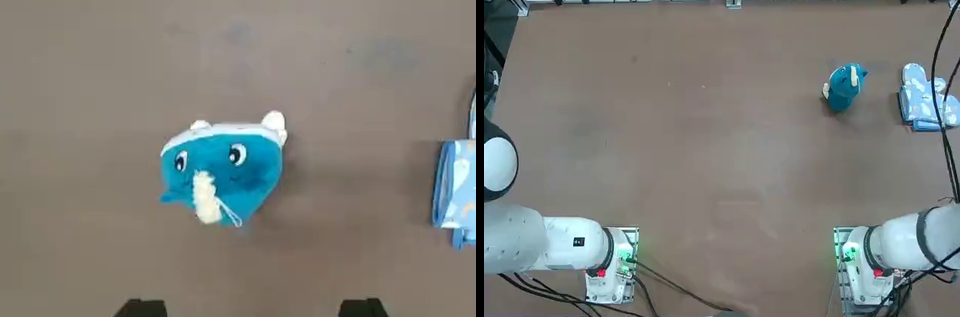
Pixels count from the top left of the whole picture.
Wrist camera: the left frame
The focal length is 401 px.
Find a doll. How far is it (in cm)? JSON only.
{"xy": [222, 169], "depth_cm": 40.9}
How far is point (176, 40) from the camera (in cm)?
55.6
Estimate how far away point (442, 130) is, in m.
0.58
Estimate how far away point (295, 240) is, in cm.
62.1
